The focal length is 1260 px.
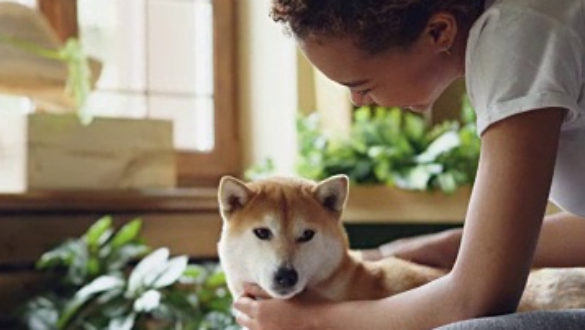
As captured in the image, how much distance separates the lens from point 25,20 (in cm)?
313

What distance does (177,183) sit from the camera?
3.70 m

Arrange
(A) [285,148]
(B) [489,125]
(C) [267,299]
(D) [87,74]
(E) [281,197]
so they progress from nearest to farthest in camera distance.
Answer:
(B) [489,125]
(C) [267,299]
(E) [281,197]
(D) [87,74]
(A) [285,148]

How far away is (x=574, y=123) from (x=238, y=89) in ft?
8.47

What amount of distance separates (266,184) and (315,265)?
6.9 inches

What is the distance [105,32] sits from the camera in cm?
364

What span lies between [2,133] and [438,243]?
1.37 metres

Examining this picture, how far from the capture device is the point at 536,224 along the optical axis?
1.40 meters

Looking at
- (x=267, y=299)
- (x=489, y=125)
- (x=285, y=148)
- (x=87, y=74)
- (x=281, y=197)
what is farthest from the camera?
(x=285, y=148)

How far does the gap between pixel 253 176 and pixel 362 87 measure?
201 centimetres

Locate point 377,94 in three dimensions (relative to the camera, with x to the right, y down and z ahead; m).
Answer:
(0.11, -0.09, 1.61)

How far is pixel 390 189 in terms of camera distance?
10.9 feet

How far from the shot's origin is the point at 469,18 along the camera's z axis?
152cm

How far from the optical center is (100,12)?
143 inches

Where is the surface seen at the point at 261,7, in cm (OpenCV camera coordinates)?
(-9, -48, 385)

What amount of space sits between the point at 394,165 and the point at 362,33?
6.13 ft

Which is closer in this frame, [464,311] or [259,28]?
[464,311]

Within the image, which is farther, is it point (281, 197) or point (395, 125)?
point (395, 125)

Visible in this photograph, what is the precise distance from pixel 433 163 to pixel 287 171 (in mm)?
549

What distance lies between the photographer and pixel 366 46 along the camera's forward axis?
153 cm

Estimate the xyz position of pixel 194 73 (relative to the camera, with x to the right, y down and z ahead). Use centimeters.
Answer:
(-30, -28, 390)

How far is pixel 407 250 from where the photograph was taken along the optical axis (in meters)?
2.10

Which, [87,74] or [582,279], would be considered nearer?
[582,279]
